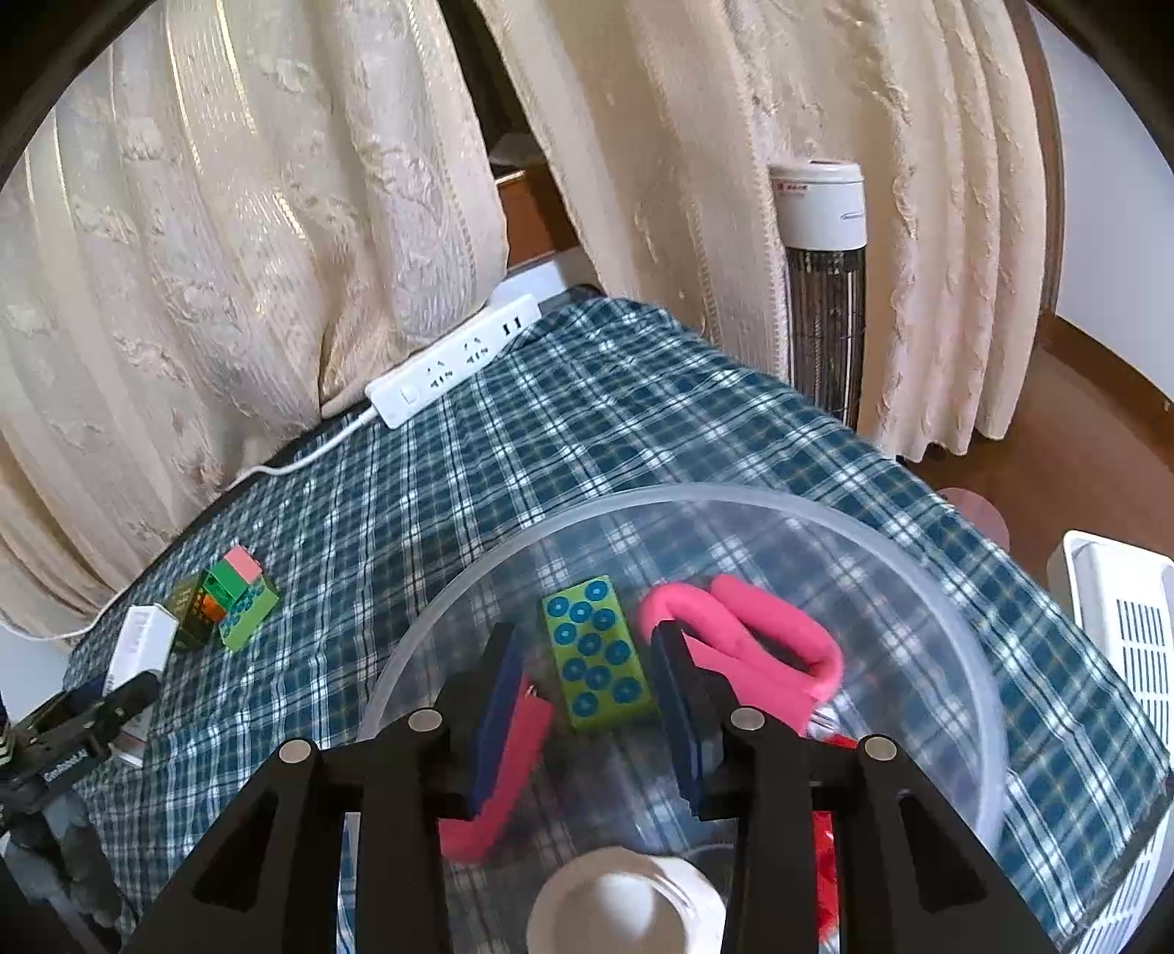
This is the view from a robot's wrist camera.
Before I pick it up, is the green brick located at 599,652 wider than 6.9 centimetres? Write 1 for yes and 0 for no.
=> 0
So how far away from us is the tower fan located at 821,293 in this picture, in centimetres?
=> 42.9 centimetres
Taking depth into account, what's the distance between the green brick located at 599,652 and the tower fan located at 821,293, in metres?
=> 0.486 metres
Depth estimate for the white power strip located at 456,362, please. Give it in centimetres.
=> 39.5 centimetres
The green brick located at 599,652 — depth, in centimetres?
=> 16.6 centimetres
